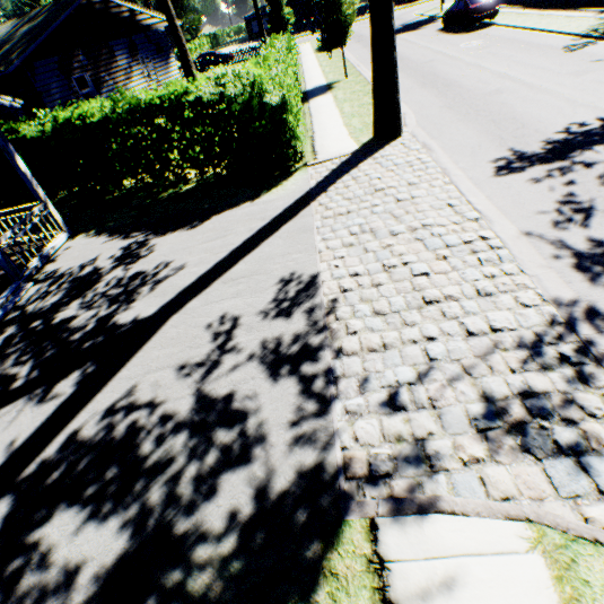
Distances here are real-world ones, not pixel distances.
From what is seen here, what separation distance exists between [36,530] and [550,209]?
30.9 ft

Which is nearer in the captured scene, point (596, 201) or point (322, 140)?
point (596, 201)

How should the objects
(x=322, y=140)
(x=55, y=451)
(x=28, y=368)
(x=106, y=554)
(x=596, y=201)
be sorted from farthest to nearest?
1. (x=322, y=140)
2. (x=596, y=201)
3. (x=28, y=368)
4. (x=55, y=451)
5. (x=106, y=554)

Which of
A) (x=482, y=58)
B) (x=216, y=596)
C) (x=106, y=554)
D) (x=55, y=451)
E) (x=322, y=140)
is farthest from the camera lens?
(x=482, y=58)

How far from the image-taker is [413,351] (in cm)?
502

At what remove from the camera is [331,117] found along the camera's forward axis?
1467cm

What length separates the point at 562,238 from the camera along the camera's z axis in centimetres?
627

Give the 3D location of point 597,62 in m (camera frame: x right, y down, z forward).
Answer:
(10.31, -8.36, 13.19)

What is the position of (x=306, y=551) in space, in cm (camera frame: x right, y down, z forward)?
(4, 242, 350)

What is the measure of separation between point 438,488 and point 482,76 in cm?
1680

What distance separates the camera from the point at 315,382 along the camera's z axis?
5.01 metres

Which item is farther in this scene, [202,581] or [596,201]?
[596,201]

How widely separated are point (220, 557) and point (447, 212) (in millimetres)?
7017

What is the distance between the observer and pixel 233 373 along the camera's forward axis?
5.42 m

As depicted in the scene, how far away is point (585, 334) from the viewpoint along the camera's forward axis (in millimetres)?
4756

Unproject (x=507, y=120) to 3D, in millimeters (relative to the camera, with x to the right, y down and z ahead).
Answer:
(5931, -5266, 10808)

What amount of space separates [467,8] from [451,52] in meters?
6.70

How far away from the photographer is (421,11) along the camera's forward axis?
37687 mm

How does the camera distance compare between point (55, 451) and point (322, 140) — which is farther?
point (322, 140)

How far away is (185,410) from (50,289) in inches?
239

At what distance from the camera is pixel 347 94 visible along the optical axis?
17172 mm

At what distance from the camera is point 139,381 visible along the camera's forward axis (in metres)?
5.67

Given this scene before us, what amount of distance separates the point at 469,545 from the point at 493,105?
42.9 ft
